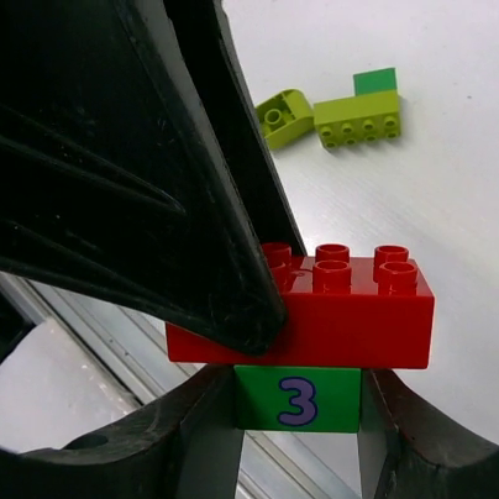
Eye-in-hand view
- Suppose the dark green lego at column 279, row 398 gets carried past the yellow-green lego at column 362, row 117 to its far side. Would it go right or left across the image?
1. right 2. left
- 1
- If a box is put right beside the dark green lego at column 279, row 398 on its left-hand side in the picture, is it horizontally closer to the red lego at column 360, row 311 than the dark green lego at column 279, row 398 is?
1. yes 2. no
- 2
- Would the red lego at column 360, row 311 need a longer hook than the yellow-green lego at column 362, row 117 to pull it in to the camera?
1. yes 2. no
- 2
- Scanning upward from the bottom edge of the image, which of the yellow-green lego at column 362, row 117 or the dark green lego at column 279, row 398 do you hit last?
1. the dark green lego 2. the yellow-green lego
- 2
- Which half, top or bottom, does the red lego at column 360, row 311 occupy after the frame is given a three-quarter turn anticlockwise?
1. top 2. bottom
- 2
